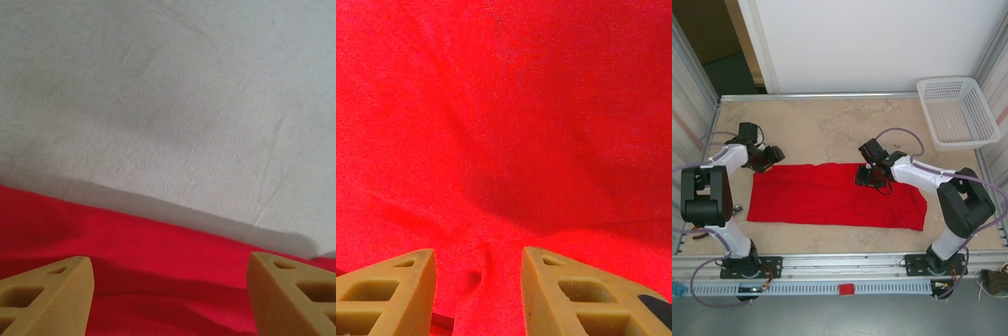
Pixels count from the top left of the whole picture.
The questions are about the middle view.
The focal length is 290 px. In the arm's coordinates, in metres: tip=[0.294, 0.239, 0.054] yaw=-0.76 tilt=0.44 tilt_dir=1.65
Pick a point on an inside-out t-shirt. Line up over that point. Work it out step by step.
Inside-out t-shirt: at (486, 114)
Going straight down, the gripper lands at: (508, 219)
Offset right in the image ~ -0.010 m
Offset up in the image ~ 0.046 m
Image right, in the arm's axes = (cos(yaw), sin(yaw)) = (cos(-0.76), sin(-0.76)) = (0.725, -0.689)
Image up, in the arm's axes = (-sin(yaw), cos(yaw)) = (0.689, 0.725)
Move = offset right * image right + offset up * image up = -0.010 * (0.725, -0.689) + 0.046 * (0.689, 0.725) = (0.024, 0.040) m
New position = tip + move = (0.294, 0.239) + (0.024, 0.040) = (0.318, 0.279) m
Length of the move = sqrt(0.024**2 + 0.040**2) = 0.047 m
Lined up to begin with (within 0.02 m)? 0.047 >= 0.02, so no
